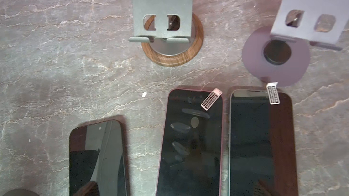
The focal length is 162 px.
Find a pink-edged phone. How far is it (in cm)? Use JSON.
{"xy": [190, 158], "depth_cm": 18.7}
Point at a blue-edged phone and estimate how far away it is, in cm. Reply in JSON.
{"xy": [259, 158], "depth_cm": 17.9}
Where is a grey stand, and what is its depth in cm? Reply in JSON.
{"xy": [165, 22], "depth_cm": 18.1}
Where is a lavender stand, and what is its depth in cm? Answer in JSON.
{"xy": [314, 10], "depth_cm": 15.0}
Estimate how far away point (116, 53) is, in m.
0.248
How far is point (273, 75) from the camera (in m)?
0.212
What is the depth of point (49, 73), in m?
0.251
